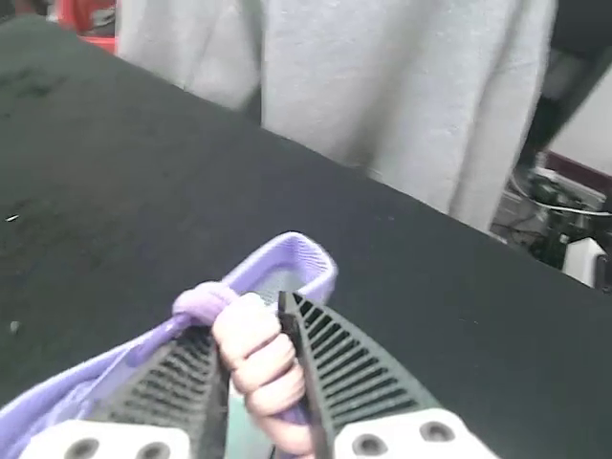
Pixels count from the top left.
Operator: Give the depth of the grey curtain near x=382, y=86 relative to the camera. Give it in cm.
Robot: 52.3 centimeters
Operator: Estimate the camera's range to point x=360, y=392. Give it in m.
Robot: 0.090 meters
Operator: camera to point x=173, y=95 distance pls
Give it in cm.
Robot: 53.0 centimeters
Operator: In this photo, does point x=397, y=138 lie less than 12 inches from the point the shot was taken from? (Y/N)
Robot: N
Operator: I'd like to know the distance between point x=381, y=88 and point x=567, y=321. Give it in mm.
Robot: 325 millimeters
